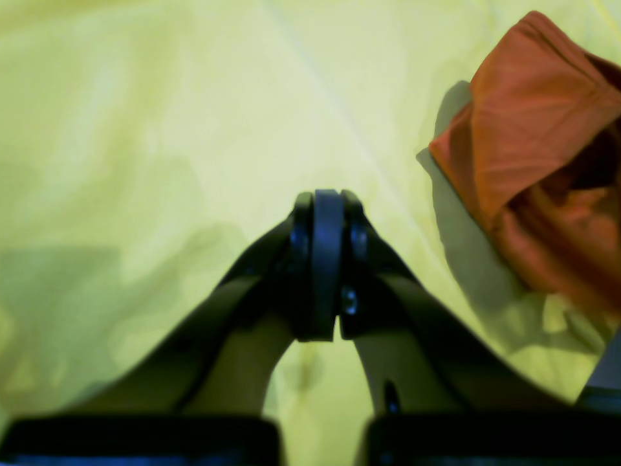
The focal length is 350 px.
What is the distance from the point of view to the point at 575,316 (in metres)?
0.257

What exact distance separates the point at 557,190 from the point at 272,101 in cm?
23.4

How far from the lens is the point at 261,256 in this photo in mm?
92

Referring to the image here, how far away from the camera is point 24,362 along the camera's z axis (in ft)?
0.494

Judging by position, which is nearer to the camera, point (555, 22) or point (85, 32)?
point (85, 32)

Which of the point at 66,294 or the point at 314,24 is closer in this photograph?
the point at 66,294

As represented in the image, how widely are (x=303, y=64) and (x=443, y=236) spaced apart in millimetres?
152

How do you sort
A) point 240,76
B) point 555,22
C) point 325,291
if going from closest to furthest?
point 325,291 → point 240,76 → point 555,22

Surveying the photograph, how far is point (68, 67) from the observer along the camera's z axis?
0.191m

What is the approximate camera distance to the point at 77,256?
0.167m

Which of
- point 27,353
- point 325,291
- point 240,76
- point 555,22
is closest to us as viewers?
point 325,291

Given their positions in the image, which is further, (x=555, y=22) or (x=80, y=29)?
(x=555, y=22)

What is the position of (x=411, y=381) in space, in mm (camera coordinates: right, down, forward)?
(19, 29, 67)

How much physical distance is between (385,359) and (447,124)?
238mm

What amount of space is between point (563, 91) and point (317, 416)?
0.962ft

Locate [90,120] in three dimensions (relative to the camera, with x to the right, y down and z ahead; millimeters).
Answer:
(-114, -59, 187)

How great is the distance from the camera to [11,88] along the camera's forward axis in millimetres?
179

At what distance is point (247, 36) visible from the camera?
232mm

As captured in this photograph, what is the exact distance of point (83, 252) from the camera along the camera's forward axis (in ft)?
0.553

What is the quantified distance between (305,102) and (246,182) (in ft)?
0.236

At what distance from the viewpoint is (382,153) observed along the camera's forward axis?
241 mm

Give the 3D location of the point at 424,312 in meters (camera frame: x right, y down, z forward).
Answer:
(0.023, 0.016, 0.070)
